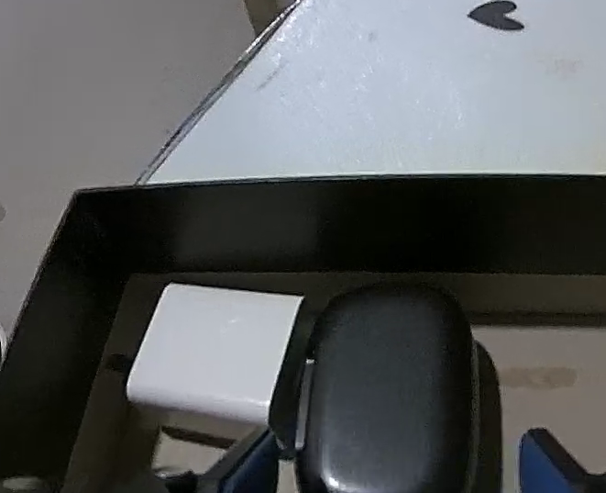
<question>what depth is pixel (294, 435) at
A. 0.194 m
B. 0.342 m</question>
<answer>A.</answer>
<question>From the camera, how far is pixel (468, 378)?
A. 0.095 m
B. 0.186 m
C. 0.368 m</question>
<answer>B.</answer>
<question>how far between pixel (294, 435) and pixel (302, 341)
A. 0.030 m
B. 0.063 m</question>
<answer>A.</answer>
<question>Tell me how far into the scene pixel (180, 331) sits, measured from the camera.
A. 0.377 m
B. 0.661 m
C. 0.215 m</question>
<answer>C.</answer>
<question>Find the depth of pixel (302, 341).
A. 0.208 m
B. 0.098 m
C. 0.439 m
D. 0.046 m</question>
<answer>A.</answer>
<question>Find the distance between pixel (62, 172) and the camera.
A. 1.157 m
B. 0.604 m
C. 0.165 m
D. 0.315 m</question>
<answer>A.</answer>
<question>What distance separates pixel (452, 372) from the camera?
A. 0.325 m
B. 0.185 m</question>
<answer>B.</answer>
<question>Need depth of pixel (499, 11) from the camera.
A. 0.329 m
B. 0.611 m
C. 2.105 m
D. 1.134 m</question>
<answer>A.</answer>
